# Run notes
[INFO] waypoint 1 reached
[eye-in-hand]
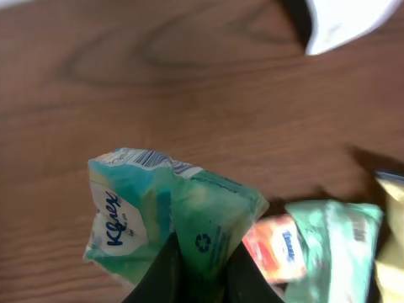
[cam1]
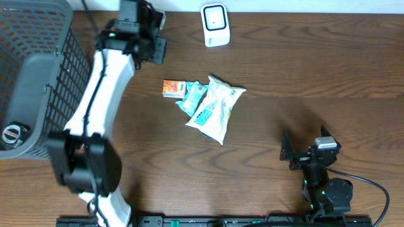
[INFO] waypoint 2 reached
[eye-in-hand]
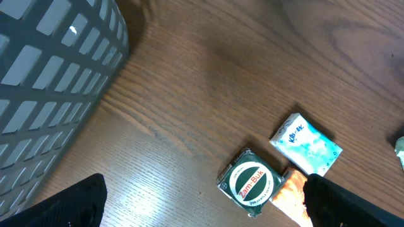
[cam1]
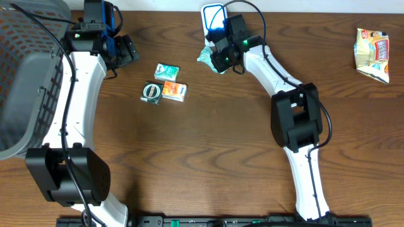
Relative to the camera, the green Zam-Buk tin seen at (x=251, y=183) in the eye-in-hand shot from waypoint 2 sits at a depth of 26.0 cm.
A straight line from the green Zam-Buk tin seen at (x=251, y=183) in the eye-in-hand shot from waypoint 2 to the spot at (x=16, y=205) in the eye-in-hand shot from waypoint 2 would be 27.6 cm long.
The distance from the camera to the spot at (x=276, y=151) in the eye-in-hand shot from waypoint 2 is 28.8 cm.
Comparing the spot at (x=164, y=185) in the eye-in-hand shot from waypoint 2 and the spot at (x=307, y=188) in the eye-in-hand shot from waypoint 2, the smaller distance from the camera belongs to the spot at (x=307, y=188) in the eye-in-hand shot from waypoint 2.
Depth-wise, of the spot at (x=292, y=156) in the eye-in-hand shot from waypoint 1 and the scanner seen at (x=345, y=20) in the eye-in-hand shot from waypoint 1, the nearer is the scanner seen at (x=345, y=20) in the eye-in-hand shot from waypoint 1.
